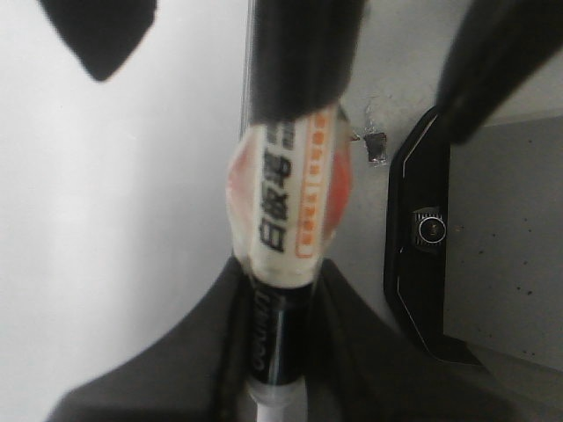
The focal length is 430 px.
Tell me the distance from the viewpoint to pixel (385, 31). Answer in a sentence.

In camera coordinates, pixel (385, 31) has a depth of 101.6 centimeters.

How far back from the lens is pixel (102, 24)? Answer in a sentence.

Pixel (102, 24) appears at a camera distance of 8.0 centimeters.

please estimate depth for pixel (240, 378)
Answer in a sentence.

Measured from the camera, pixel (240, 378) is 9.2 centimeters away.

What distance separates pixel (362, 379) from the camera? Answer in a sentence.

In camera coordinates, pixel (362, 379) has a depth of 6.8 centimeters.

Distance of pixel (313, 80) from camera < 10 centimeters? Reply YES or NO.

YES.

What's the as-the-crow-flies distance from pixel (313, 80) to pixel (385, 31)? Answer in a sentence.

Measured in 3D, the distance from pixel (313, 80) to pixel (385, 31) is 102.6 centimeters.

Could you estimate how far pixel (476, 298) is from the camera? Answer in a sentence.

Relative to the camera, pixel (476, 298) sits at a depth of 68.8 centimeters.

